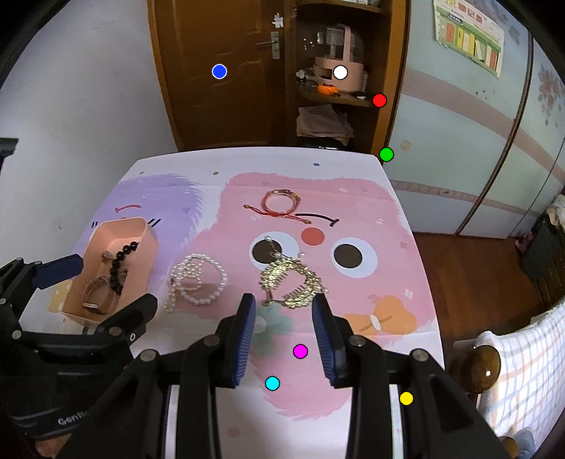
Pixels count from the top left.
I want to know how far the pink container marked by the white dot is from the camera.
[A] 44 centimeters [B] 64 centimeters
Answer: [B]
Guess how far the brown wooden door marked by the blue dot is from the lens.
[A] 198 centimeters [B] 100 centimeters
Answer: [B]
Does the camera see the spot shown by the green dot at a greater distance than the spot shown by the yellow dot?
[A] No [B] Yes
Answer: [B]
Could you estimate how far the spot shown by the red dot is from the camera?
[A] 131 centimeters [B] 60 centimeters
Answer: [B]
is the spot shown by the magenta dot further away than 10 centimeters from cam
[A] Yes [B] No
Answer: [A]
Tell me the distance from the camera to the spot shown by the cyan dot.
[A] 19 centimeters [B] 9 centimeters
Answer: [A]
